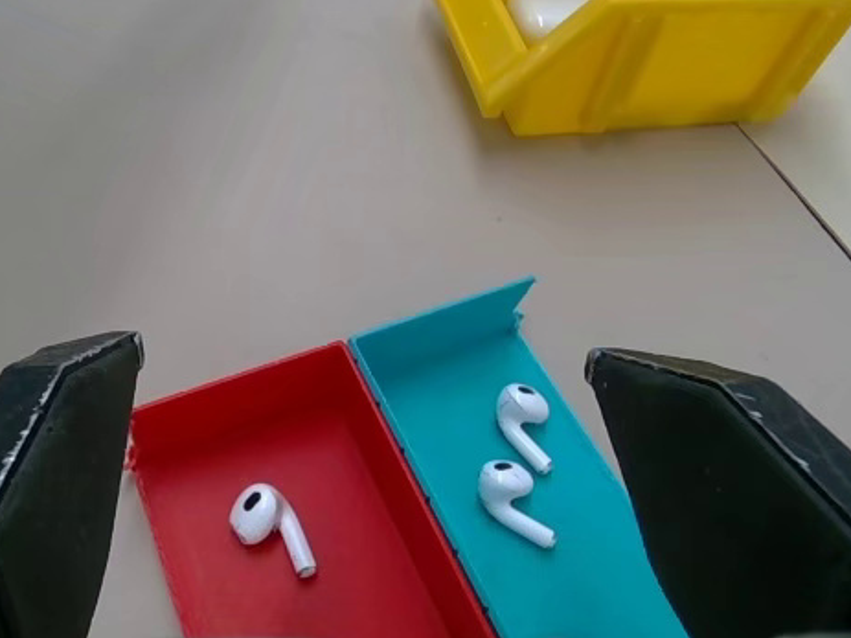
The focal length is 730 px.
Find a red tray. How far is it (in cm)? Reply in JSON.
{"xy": [296, 425], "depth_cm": 24.0}
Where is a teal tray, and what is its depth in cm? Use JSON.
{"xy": [434, 366], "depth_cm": 25.5}
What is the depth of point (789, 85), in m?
0.329
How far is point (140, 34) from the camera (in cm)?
36.0
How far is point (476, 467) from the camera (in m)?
0.236
